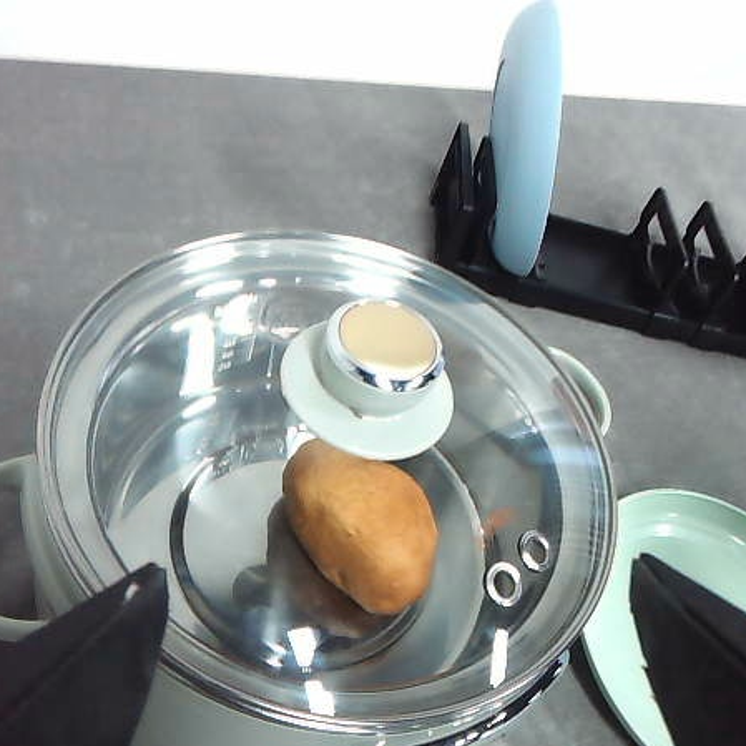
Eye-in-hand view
What's the grasp width for the potato at (361,515)? Use cm. Tell me briefly.
Answer: About 6.2 centimetres, judging by the image.
In the real world, how long is the potato at (361,515)? Use cm. Tell me briefly.
Answer: 8.8 centimetres, roughly.
Can you tell how far the green plate is from the camera? Use cm. Tell me briefly.
Answer: Its depth is about 53.5 centimetres.
